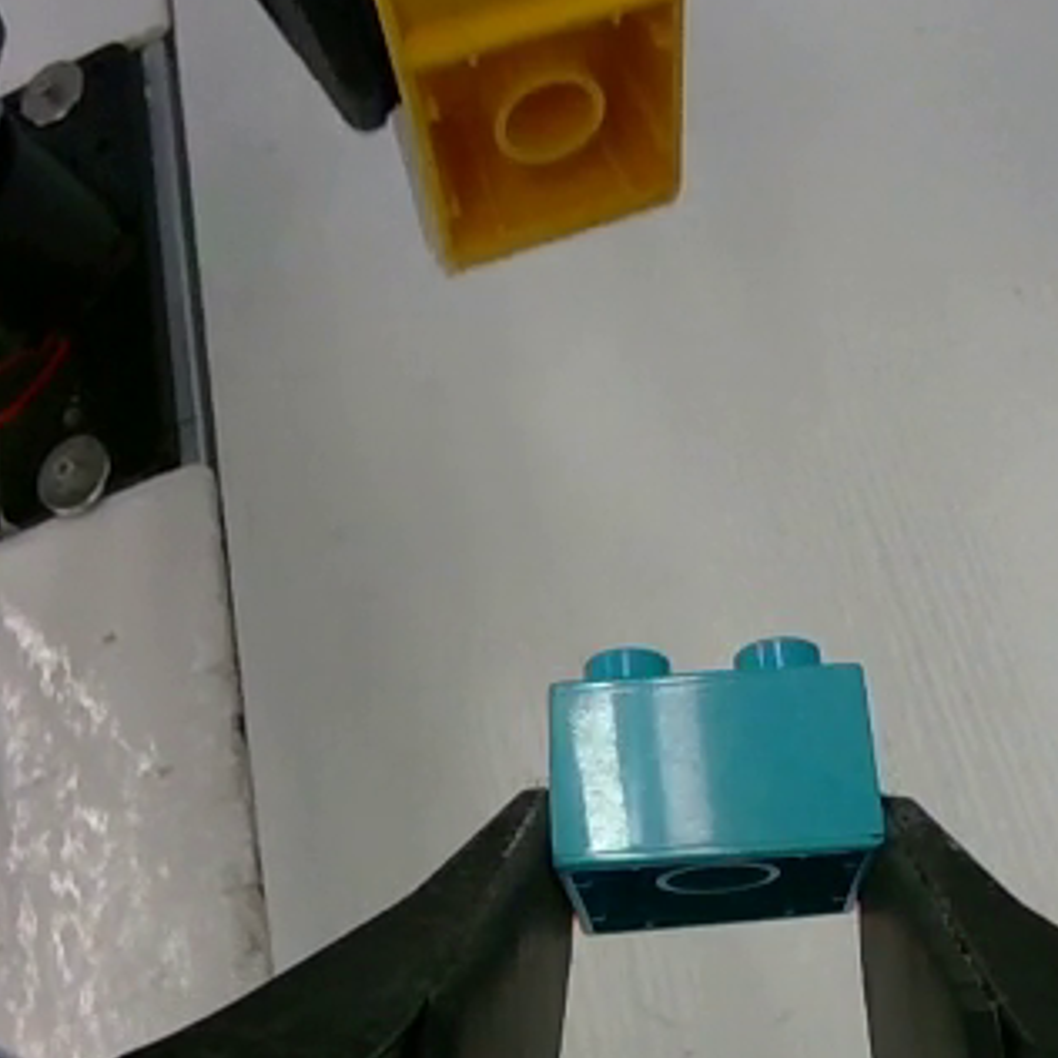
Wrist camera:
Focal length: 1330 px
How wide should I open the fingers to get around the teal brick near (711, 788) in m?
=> 0.032 meters
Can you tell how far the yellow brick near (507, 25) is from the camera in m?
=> 0.135 meters
